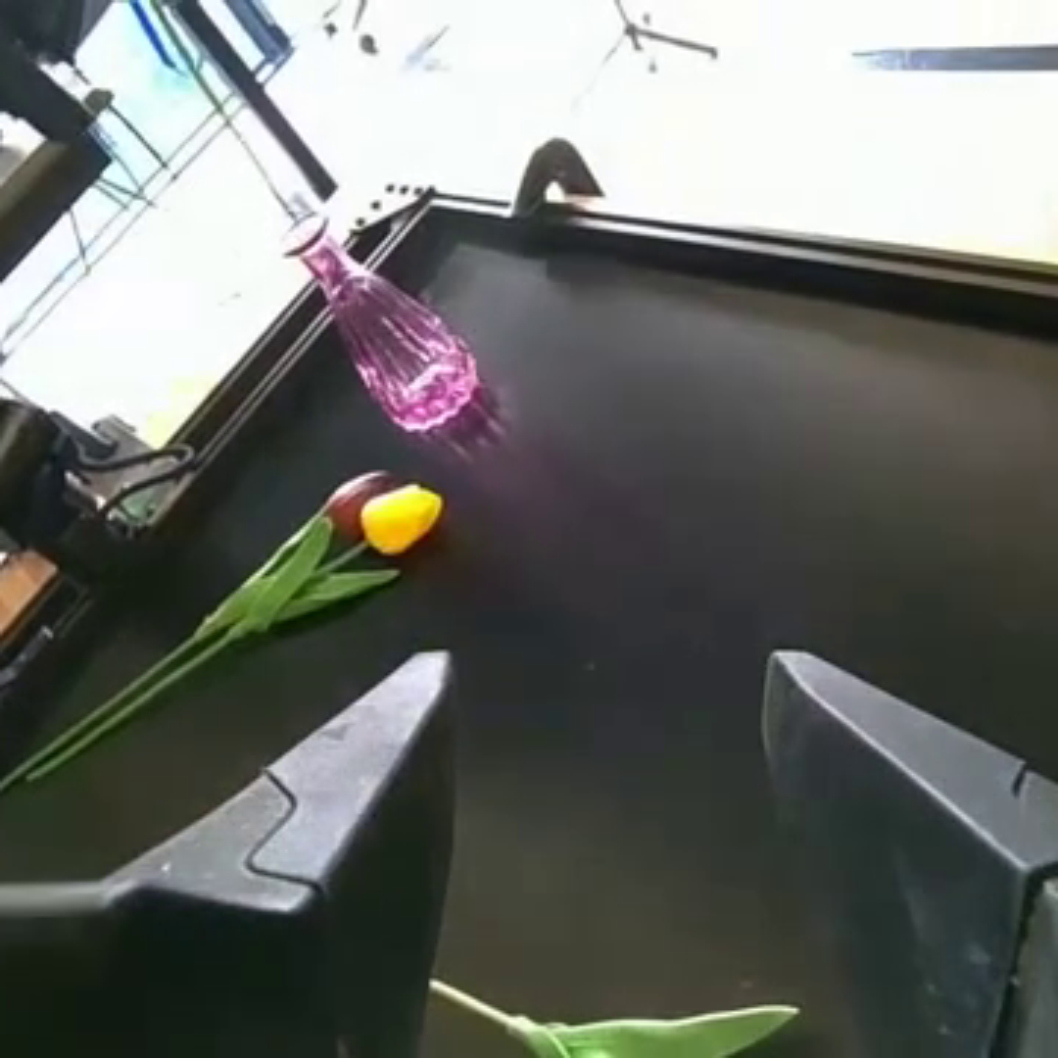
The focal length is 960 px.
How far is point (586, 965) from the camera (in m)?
0.385
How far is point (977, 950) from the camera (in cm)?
6.6
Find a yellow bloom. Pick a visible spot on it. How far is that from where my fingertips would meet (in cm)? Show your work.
Where the fingertips would meet: at (633, 694), depth ≈ 10.9 cm
Yellow bloom: at (401, 512), depth ≈ 55.6 cm
Forward = object depth - fingertip depth = 55.6 - 10.9 = 44.7 cm
Right of the fingertips ≈ -9.2 cm
Down from the fingertips ≈ -2.9 cm
Distance = √(forward² + right² + down²) = √(44.7² + (-9.2)² + (-2.9)²) = 45.7 cm
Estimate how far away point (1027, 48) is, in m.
1.893
